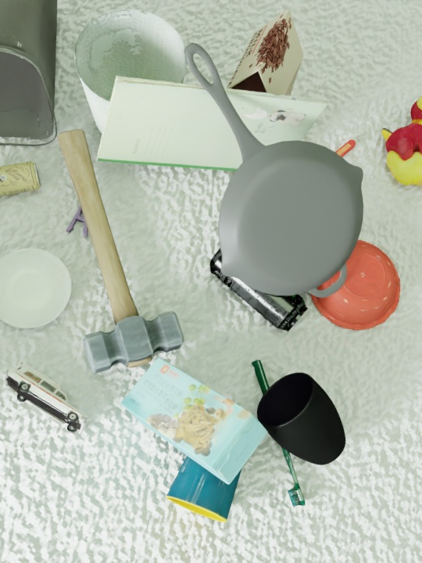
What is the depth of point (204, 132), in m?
0.89
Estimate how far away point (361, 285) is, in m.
0.94
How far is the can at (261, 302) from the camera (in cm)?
93.8
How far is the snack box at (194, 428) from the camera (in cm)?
83.6
